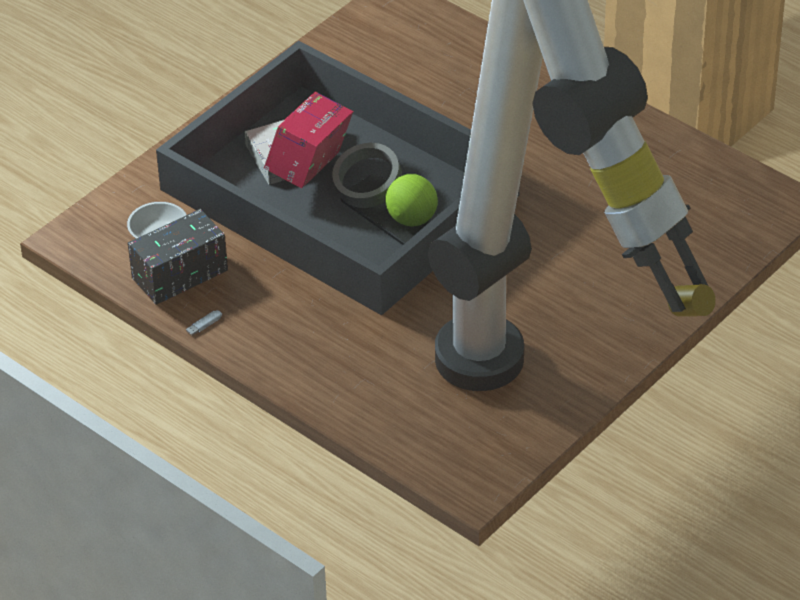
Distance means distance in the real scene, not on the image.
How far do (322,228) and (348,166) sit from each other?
10.8cm

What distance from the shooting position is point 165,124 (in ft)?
17.061

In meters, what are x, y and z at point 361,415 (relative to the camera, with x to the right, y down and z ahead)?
(-0.049, 0.148, 3.523)

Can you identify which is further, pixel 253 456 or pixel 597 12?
pixel 597 12

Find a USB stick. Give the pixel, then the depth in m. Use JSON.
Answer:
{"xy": [204, 322], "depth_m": 3.638}

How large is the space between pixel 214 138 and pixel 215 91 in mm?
1416

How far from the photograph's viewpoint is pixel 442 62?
4.022 meters

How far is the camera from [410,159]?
12.687 feet

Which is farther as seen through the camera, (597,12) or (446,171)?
(597,12)

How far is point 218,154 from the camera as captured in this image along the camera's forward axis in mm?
3882

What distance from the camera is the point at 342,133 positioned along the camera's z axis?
3823 millimetres

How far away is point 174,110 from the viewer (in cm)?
522.8

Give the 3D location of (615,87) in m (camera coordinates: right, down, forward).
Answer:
(0.240, -0.236, 3.064)

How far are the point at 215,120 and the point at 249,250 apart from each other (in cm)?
21.5

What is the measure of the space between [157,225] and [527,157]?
1.736 feet

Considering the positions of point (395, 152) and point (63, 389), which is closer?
point (395, 152)

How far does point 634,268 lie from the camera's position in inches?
145.93

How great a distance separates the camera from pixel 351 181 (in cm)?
383.7

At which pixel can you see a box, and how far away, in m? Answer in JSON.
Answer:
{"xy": [178, 256], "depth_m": 3.642}
